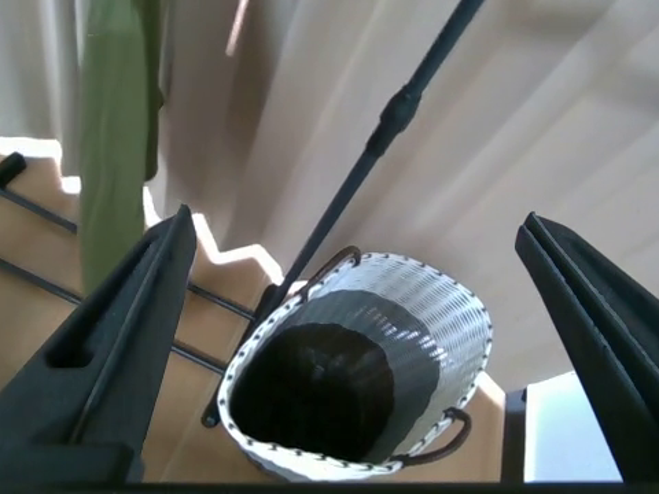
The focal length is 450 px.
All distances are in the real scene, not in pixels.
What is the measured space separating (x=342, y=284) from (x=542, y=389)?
2.241ft

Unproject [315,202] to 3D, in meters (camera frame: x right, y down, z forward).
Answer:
(-0.033, -0.103, 1.042)

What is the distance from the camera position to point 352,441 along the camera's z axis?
1065mm

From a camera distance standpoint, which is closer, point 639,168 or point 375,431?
point 639,168

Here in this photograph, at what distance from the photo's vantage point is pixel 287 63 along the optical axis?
0.784 metres

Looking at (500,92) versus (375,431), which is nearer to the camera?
(500,92)

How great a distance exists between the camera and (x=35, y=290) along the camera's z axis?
0.953 m

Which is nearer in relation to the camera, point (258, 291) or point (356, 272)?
point (356, 272)

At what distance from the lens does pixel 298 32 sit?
73.1 centimetres

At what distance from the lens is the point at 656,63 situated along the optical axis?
64.3cm

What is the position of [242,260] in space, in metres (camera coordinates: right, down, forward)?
(-0.231, 0.035, 1.194)

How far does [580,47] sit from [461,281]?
1.848 ft

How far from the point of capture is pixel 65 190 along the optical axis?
1087mm

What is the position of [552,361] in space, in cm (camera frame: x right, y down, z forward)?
(58.0, 29.8, 116.2)

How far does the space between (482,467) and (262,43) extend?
44.78 inches

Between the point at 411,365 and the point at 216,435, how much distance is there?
1.494 feet

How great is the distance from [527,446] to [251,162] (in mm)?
1002

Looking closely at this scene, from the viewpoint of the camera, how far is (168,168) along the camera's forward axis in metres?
1.074

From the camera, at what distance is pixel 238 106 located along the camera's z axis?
88.7 centimetres

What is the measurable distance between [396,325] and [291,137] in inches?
18.45

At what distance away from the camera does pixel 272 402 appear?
41.00 inches
